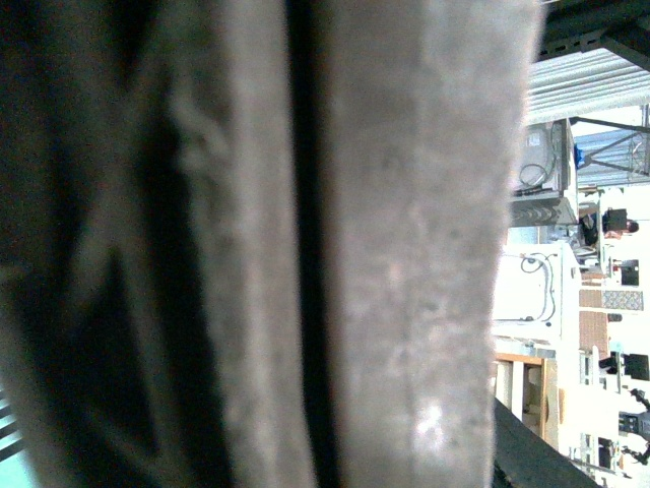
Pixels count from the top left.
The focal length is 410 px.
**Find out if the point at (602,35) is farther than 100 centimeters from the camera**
No.

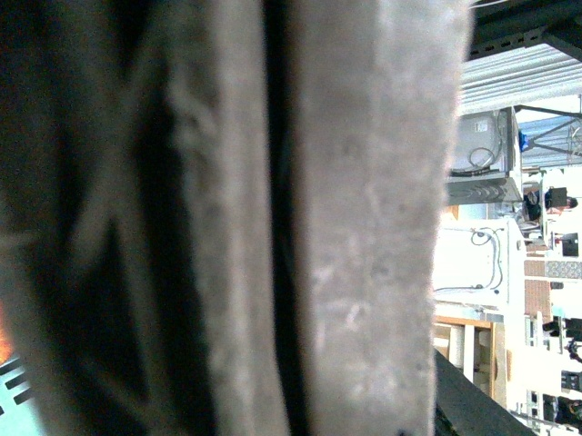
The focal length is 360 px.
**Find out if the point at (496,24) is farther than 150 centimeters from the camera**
No.

